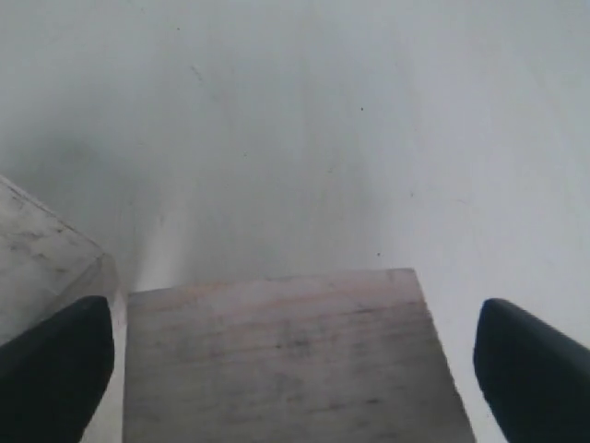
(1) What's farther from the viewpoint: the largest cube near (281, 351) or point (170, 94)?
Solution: Point (170, 94).
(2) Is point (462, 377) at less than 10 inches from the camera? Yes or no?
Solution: Yes.
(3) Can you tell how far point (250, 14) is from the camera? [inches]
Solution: 12.8 inches.
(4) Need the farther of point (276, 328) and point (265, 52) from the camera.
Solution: Point (265, 52).
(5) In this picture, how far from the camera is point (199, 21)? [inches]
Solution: 12.3 inches.
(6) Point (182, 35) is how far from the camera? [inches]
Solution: 11.8 inches.
